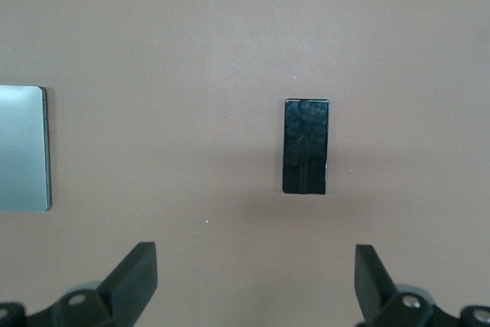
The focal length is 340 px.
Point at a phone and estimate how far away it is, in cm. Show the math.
Location: (307, 115)
Opposite edges: (304, 194), (307, 99)
Apparent size = sqrt((307 - 304)**2 + (194 - 99)**2) = 95 px
Real size ~ 15.5 cm
Depth = focal length * real size / apparent size = 340 * 15.5 / 95 = 55.5 cm
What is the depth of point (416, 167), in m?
0.559
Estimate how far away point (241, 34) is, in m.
0.541
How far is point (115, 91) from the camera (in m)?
0.553
